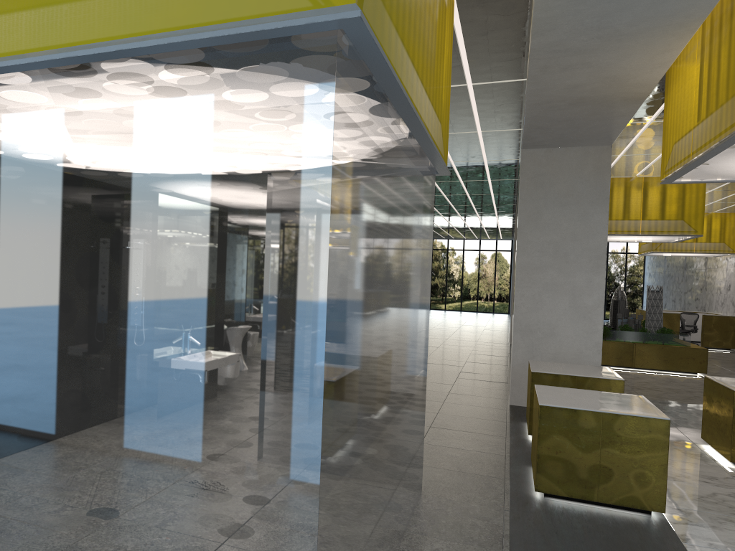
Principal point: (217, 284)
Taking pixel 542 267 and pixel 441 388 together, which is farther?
pixel 441 388

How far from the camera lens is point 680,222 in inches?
710

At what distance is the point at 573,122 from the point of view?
10.5 metres

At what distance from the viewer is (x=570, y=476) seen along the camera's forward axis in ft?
23.4

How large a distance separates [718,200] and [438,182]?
11278 millimetres

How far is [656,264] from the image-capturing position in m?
41.1

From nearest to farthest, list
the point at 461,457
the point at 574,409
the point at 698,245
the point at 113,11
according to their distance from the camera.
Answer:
the point at 113,11 → the point at 574,409 → the point at 461,457 → the point at 698,245

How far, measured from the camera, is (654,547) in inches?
241

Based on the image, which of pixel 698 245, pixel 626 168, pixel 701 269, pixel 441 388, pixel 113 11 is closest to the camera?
pixel 113 11

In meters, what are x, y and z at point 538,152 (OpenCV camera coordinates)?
(6.61, -2.73, 12.64)

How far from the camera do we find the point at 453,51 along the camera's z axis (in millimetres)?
8873

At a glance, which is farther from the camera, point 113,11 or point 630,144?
point 630,144

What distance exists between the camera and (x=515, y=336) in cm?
1284

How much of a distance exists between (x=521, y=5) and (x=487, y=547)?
20.1 feet

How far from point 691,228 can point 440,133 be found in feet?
52.8

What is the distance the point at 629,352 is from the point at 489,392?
7969 millimetres

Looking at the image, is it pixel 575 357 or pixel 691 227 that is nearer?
pixel 575 357

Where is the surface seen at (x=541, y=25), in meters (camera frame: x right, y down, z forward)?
(3.48, -2.79, 6.59)

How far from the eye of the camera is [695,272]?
3233 cm

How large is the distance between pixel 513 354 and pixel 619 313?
40.2ft

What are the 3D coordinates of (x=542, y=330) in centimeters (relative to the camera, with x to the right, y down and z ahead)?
(668, 94, 1263)

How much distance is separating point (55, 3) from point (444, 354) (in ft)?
64.7

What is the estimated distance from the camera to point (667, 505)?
23.9 ft
